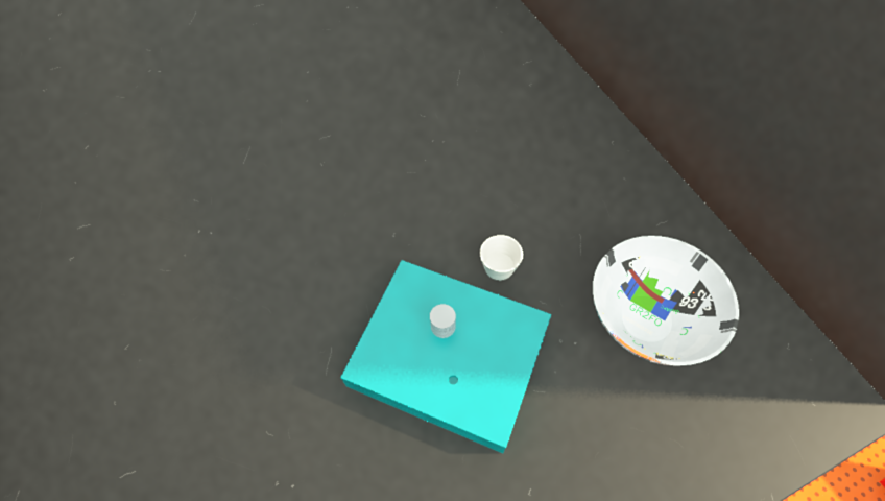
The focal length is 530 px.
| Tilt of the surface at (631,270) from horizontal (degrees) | 50 |
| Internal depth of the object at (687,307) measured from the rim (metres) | 0.07 |
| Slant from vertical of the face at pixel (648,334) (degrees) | 90 |
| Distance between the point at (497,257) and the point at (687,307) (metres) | 0.26 |
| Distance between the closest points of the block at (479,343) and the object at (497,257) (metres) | 0.03 |
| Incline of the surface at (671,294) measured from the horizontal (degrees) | 46 |
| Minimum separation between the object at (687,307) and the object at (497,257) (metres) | 0.10 |
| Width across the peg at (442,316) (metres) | 0.03 |
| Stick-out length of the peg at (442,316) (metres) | 0.03 |
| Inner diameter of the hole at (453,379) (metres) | 0.01 |
